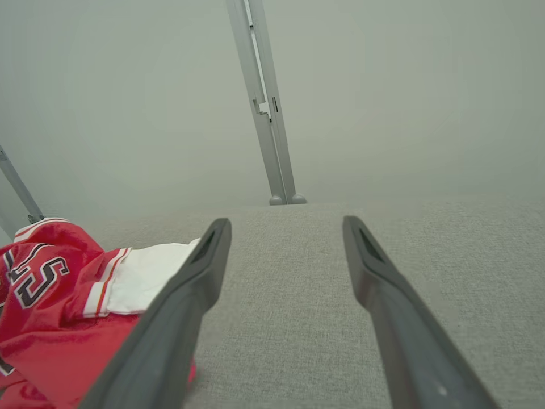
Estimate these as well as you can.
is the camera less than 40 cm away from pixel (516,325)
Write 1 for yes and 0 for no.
1

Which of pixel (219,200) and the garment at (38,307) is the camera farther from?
Pixel (219,200), it's more distant.

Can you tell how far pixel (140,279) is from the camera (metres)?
Roughly 0.315 m.

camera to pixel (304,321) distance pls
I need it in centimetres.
The camera is 24.8 cm from pixel (304,321).

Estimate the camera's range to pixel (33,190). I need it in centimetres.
Maybe 107.2 cm.

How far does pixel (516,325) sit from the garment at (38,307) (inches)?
Looks like 16.4 in.

